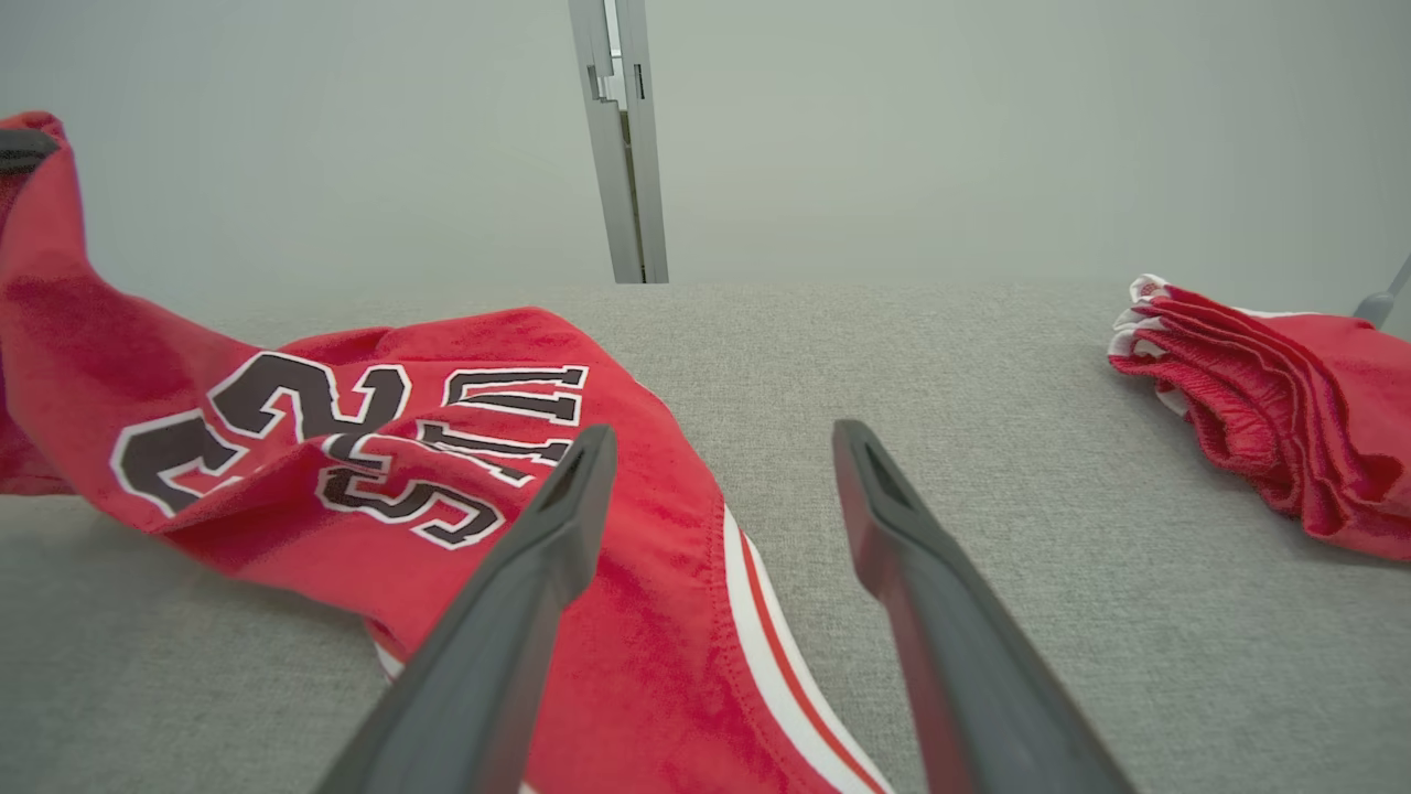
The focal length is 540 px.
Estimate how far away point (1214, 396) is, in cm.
22.9
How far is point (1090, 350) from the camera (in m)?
0.32
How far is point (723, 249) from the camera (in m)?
0.72
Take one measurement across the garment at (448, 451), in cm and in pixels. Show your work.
True span ≈ 13.7 cm
Edge pixels: (358, 613), (529, 309)
Apparent span = √((529 - 358)² + (613 - 309)²) = 349 px
